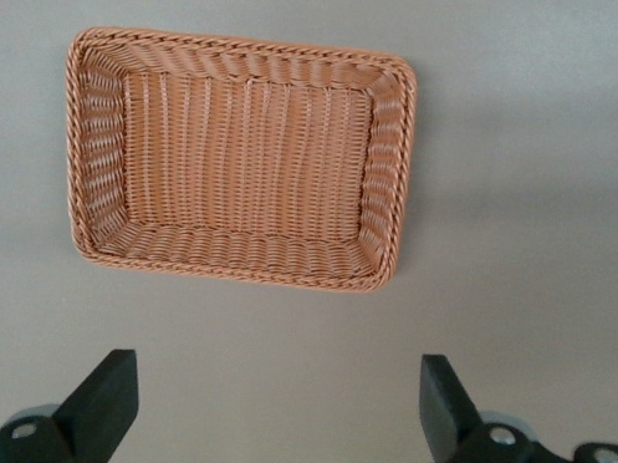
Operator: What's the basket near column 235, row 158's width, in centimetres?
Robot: 24.5 centimetres.
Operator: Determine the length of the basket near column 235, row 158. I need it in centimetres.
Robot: 34.5 centimetres.
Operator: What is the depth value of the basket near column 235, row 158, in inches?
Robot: 21.4 inches.
